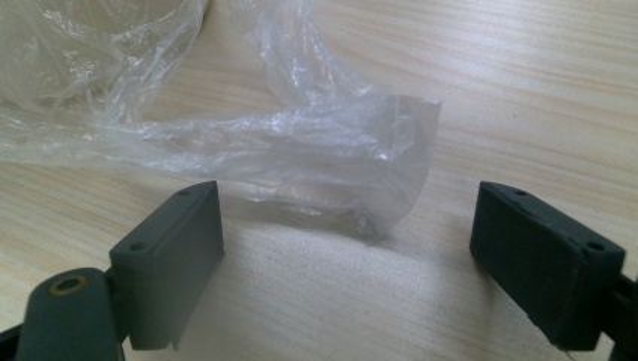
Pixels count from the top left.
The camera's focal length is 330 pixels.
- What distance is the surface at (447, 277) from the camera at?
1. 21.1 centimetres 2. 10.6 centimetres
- 2.
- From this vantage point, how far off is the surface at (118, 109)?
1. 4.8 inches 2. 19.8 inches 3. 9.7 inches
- 1.
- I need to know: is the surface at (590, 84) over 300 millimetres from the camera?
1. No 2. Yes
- 1.
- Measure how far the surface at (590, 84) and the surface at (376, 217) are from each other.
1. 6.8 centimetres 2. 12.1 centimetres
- 2.
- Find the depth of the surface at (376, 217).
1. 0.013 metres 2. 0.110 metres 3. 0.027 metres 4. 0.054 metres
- 2.
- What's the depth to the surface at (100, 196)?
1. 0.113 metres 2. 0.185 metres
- 1.
